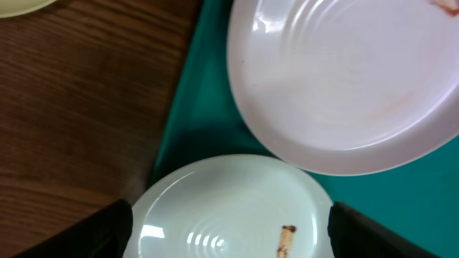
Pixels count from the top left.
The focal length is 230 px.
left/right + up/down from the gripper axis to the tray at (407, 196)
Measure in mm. Right: 166 mm, down: 78 mm
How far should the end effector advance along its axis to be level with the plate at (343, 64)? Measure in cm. 10.1 cm
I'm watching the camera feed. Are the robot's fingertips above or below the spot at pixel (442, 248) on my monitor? Above
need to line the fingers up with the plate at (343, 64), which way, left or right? Right
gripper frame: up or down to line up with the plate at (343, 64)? Up
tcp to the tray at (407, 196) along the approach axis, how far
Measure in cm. 9.6 cm
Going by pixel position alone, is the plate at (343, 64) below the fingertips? No
